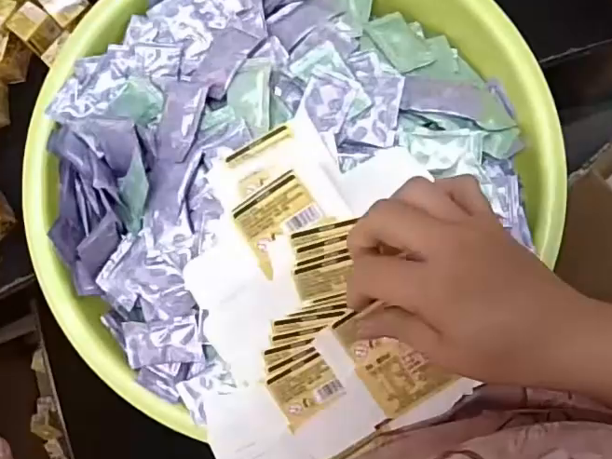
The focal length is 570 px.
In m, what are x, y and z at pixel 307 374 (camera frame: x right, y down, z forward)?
(0.001, 0.084, 0.327)

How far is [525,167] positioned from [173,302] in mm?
244

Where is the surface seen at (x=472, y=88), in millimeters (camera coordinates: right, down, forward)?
(110, -96, 366)

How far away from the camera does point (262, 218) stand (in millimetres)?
328

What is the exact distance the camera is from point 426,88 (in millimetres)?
368

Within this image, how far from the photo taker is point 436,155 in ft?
1.15

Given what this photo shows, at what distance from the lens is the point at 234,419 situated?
0.34 metres

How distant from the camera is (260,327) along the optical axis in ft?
1.09

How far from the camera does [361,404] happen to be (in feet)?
1.09

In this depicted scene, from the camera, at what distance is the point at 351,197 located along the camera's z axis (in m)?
0.33

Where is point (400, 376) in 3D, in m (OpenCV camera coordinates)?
(0.056, 0.087, 0.330)

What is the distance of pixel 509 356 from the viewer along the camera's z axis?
236mm

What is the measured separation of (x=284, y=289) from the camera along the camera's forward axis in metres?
0.33
